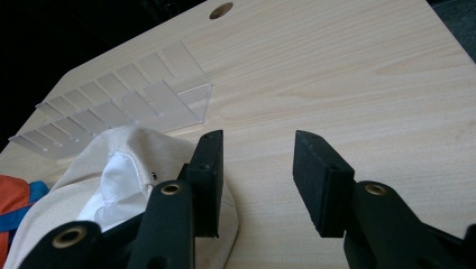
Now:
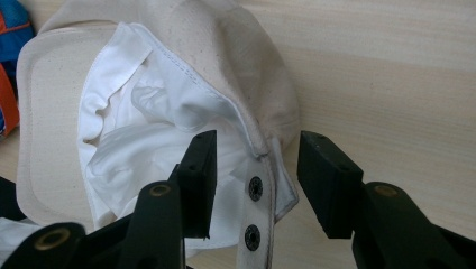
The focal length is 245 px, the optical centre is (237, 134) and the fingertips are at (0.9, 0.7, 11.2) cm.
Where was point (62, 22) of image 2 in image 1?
[65, 182]
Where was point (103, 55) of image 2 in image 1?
[90, 203]
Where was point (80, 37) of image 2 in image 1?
[75, 190]
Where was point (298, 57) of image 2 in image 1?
[235, 168]
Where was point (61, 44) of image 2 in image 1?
[60, 199]
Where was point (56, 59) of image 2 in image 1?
[52, 214]
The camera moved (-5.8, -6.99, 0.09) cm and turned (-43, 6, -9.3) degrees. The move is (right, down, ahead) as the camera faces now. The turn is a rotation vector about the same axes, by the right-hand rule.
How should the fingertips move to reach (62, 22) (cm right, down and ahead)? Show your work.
In image 1: (65, 182)
Lens distortion: small
Without the rotation = (65, 182) rotated by (43, -6, 9.3) degrees = (-12, -69)
Disparity in y = -69 - 22 = -91 px
Pixels from centre = -69 - 134 = -203 px
Depth = (focal length * move down - pixels from centre * move ahead) / disparity = (245 * (-6.99) - (-203) * 0.09) / (-91) = (-1712.55 - (-18.27)) / (-91) = -1694.28 / (-91) = 18.6 cm
Right of the camera ~ -13.5 cm
Down from the camera ~ -8.6 cm
Offset = (right, down, depth) - fingertips = (-13.5, -8.6, 18.6) - (0.9, 0.7, 11.2) = (-14.4, -9.3, 7.4) cm
Is that point where the fingertips would close? no
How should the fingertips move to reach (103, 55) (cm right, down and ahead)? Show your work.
In image 1: (90, 203)
Lens distortion: small
Without the rotation = (90, 203) rotated by (43, -6, 9.3) degrees = (35, -29)
Disparity in y = -29 - 55 = -84 px
Pixels from centre = -29 - 134 = -163 px
Depth = (focal length * move down - pixels from centre * move ahead) / disparity = (245 * (-6.99) - (-163) * 0.09) / (-84) = (-1712.55 - (-14.67)) / (-84) = -1697.88 / (-84) = 20.2 cm
Right of the camera = (x - centre x) * depth / focal length = (103 - 237) * 20.2 / 245 = -11.0 cm
Down from the camera = (y - centre y) * depth / focal length = (55 - 134) * 20.2 / 245 = -6.5 cm
Offset = (right, down, depth) - fingertips = (-11.0, -6.5, 20.2) - (0.9, 0.7, 11.2) = (-11.9, -7.2, 9.0) cm
Is that point where the fingertips would close? no
